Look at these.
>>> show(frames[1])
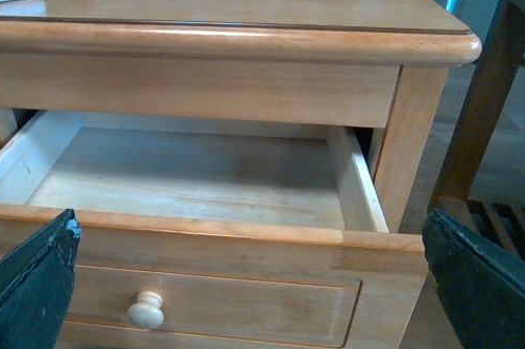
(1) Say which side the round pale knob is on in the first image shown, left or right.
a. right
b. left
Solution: b
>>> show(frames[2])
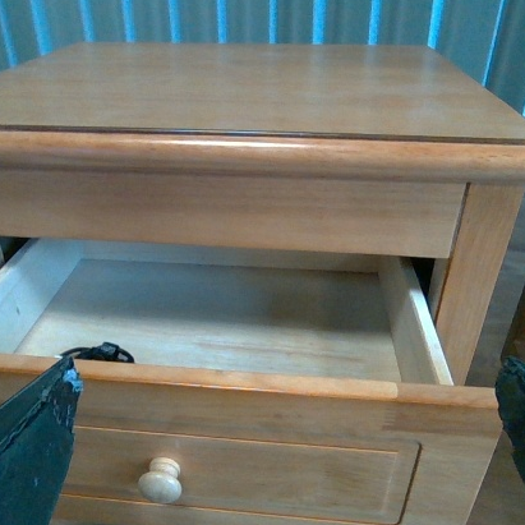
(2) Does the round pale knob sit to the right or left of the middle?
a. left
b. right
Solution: a
